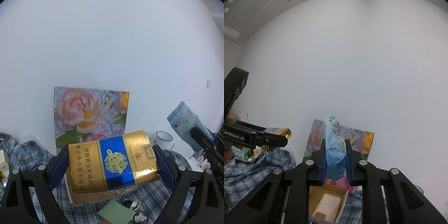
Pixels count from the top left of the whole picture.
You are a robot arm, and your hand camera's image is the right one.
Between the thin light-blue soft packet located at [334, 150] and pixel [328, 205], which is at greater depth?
Pixel [328, 205]

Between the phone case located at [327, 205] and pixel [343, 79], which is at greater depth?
Pixel [343, 79]

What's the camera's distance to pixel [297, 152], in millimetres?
About 546mm

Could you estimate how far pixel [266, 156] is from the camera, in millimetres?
About 394mm

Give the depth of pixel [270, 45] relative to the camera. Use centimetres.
About 81.1cm

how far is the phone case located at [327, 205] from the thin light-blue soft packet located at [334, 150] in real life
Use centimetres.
About 34.0cm

